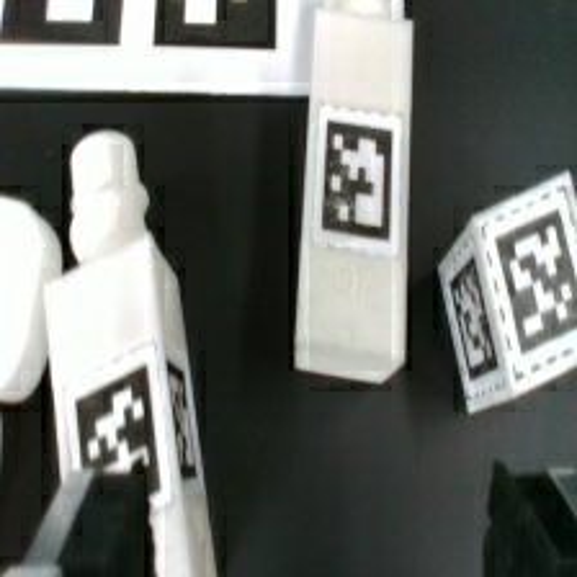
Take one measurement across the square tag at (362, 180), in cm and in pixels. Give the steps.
Real size ≈ 2.4 cm
Edges: (315, 179), (397, 181)
Apparent size = √((397 − 315)² + (181 − 179)²) = 82 px
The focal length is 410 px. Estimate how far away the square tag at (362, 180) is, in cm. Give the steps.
Depth = focal length × real size ÷ apparent size = 410 × 2.4 ÷ 82 = 12.0 cm
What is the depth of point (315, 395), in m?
0.140
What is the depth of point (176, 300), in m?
0.138
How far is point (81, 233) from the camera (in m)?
0.122
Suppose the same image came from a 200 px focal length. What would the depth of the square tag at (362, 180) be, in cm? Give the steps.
Depth = focal length × real size ÷ apparent size = 200 × 2.4 ÷ 82 = 5.9 cm
